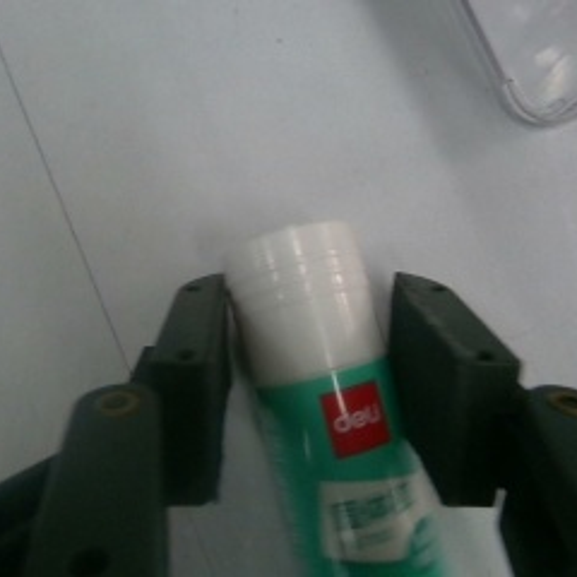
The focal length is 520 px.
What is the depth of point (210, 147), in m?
0.115
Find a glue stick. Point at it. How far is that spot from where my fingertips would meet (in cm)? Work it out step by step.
Where the fingertips would meet: pixel (304, 318), depth ~ 11.2 cm
Glue stick: pixel (352, 474), depth ~ 8.4 cm
Forward = object depth - fingertip depth = 8.4 - 11.2 = -2.8 cm
Right of the fingertips ~ 0.5 cm
Down from the fingertips ~ 2.4 cm
Total distance = sqrt(forward**2 + right**2 + down**2) = sqrt((-2.8)**2 + 0.5**2 + 2.4**2) = 3.7 cm
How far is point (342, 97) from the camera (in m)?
0.117
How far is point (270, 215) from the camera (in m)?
0.114
